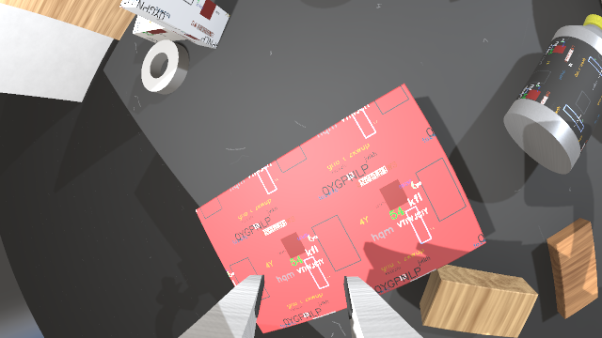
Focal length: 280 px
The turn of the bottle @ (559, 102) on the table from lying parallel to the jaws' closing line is 50 degrees.
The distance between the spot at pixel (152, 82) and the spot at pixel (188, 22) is 10 cm.
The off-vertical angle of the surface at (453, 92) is 90 degrees.
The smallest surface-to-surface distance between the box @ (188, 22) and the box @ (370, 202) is 16 cm.
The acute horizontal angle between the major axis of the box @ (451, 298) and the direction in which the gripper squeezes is 10 degrees.
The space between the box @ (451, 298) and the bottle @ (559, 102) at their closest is 10 cm.
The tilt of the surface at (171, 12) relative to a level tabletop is 90 degrees.
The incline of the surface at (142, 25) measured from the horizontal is 1 degree.
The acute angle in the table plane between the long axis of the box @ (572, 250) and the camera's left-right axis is 65 degrees.
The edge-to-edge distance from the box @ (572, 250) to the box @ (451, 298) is 4 cm.
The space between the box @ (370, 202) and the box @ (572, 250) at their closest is 9 cm.
